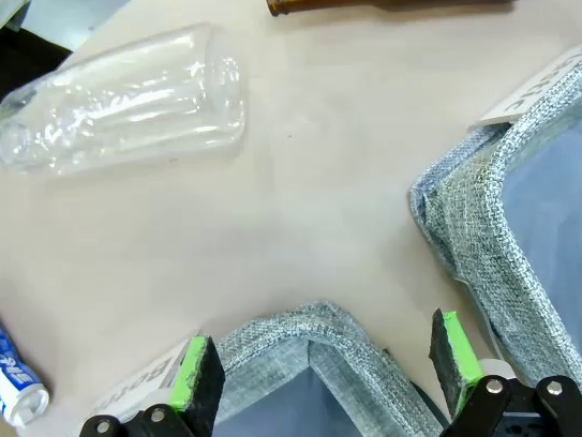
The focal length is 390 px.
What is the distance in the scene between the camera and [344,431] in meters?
0.232

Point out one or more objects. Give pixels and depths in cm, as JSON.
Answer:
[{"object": "blue can", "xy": [1, 360], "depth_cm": 25.7}, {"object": "counter", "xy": [334, 183], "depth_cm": 25.6}]

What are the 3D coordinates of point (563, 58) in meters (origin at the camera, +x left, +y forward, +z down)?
(-0.207, 0.229, -0.126)

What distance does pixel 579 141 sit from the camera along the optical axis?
0.715 feet

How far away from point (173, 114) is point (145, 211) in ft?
0.257

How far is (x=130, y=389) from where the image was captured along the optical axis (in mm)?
251

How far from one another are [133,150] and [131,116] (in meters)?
0.031

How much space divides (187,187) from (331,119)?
4.51 inches

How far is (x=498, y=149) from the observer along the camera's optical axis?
0.410ft

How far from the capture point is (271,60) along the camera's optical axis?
0.907ft

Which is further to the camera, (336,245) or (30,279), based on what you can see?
(30,279)

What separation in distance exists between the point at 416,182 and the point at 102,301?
9.94 inches

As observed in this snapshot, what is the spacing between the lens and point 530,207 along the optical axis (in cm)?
22.0

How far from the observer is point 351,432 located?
231mm

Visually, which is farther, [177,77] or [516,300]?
[177,77]

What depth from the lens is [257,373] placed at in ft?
0.796

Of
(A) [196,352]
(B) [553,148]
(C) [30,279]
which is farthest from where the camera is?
(C) [30,279]

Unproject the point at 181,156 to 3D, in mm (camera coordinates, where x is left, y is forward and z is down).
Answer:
(82, 282, -46)
